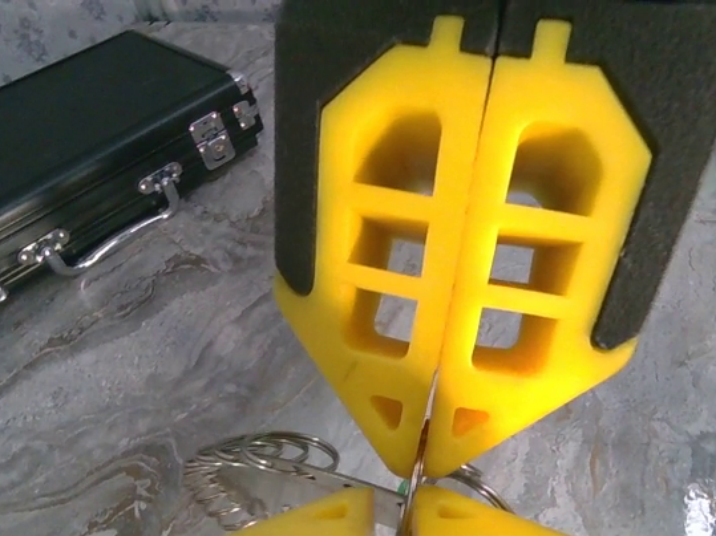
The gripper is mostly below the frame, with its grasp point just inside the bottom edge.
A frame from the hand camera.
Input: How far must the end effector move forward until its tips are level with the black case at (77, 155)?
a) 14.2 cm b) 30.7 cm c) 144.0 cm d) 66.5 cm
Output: b
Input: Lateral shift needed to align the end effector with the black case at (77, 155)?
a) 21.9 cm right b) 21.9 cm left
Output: b
